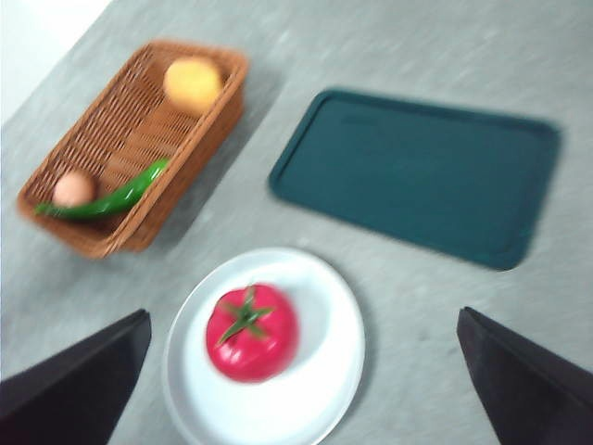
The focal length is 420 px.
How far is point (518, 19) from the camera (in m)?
0.476
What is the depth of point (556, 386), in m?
0.081
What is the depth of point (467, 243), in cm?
36.8
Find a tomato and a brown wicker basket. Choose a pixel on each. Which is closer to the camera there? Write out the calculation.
Tomato: at (252, 329), depth ~ 32.6 cm
Brown wicker basket: at (131, 127), depth ~ 57.2 cm
Compare the depths: 32.6 < 57.2
Closer to the camera: tomato
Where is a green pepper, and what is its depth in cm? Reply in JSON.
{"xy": [122, 199], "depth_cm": 47.6}
